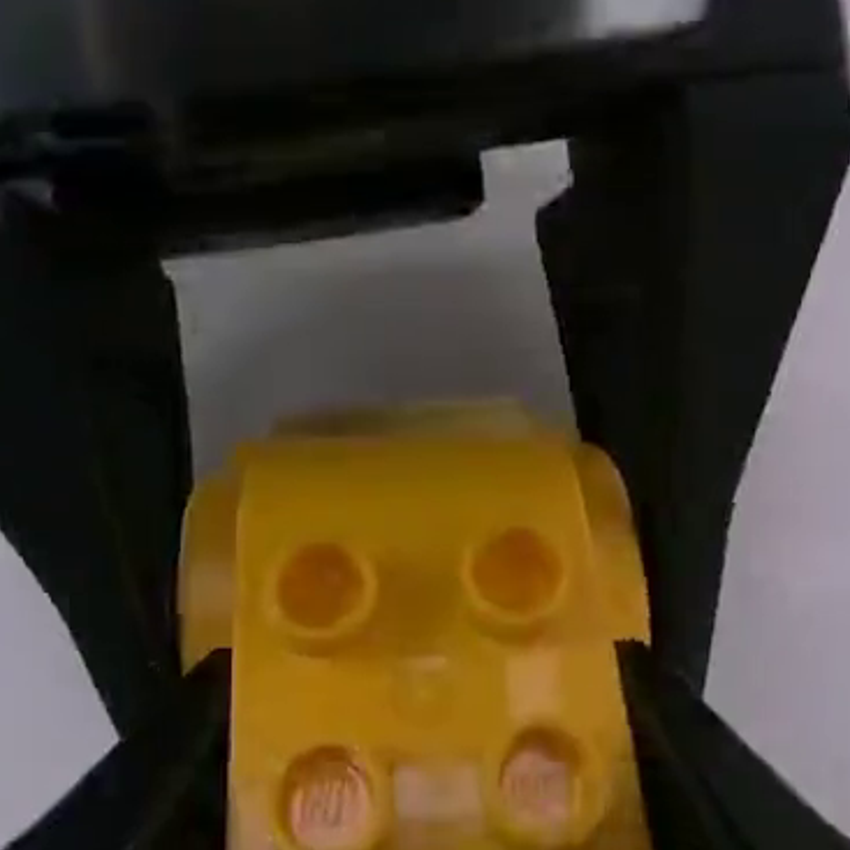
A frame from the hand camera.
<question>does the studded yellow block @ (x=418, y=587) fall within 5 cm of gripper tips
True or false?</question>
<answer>true</answer>
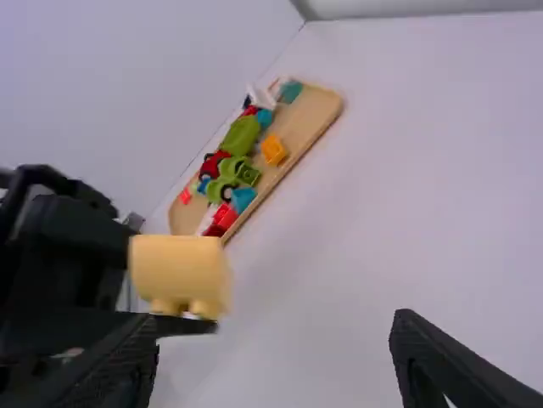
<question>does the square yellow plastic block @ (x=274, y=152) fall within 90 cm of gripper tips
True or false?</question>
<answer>true</answer>
